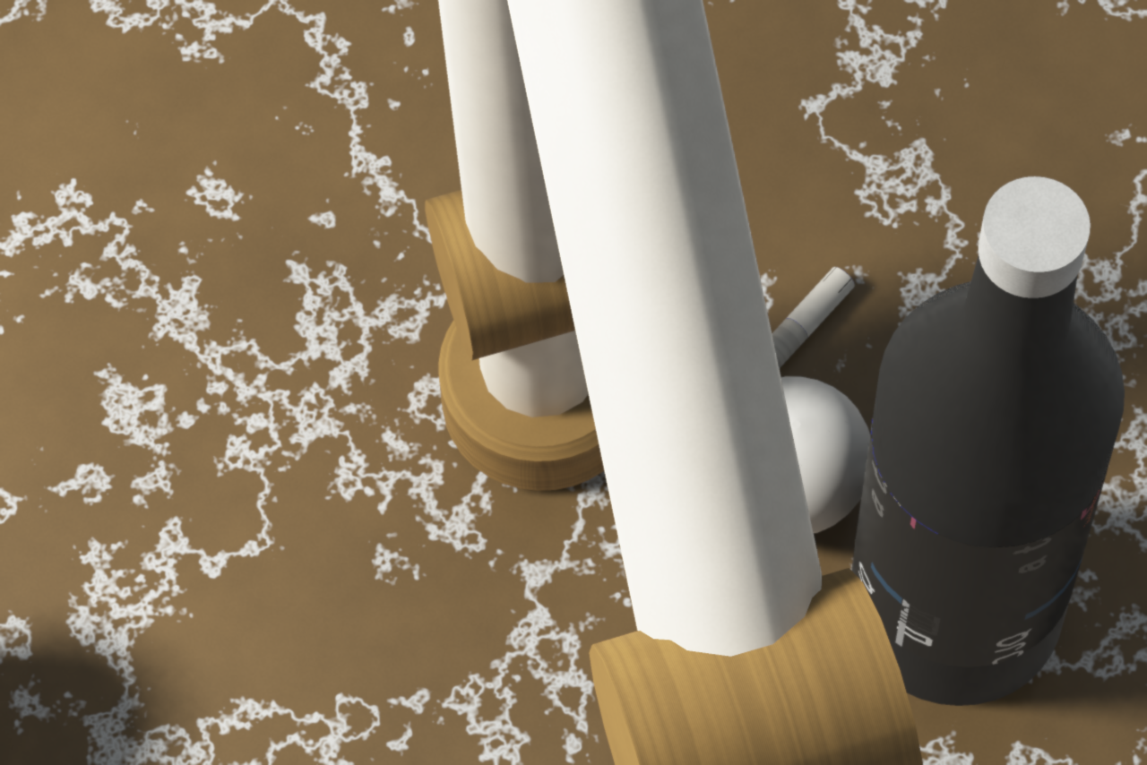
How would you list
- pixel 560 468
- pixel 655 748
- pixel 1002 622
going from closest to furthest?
1. pixel 655 748
2. pixel 1002 622
3. pixel 560 468

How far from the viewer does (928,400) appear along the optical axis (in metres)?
1.165

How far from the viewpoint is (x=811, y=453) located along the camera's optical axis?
1.327 m

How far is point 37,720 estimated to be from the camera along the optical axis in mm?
1348

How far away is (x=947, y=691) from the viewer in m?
1.334

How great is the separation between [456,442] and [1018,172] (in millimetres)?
235

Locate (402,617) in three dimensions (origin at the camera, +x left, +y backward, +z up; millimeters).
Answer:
(60, -1362, -83)

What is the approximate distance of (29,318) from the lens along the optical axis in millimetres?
1412

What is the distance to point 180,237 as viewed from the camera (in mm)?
1425

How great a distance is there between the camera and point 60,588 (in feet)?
4.490

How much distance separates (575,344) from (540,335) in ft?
0.116

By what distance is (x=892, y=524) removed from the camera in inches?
48.56

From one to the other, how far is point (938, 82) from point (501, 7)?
0.365m

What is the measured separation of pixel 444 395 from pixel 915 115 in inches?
8.54

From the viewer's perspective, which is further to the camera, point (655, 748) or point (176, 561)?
point (176, 561)

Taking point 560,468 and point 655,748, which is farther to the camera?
point 560,468

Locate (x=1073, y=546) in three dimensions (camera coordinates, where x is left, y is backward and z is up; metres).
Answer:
(-0.161, -1.240, -0.053)
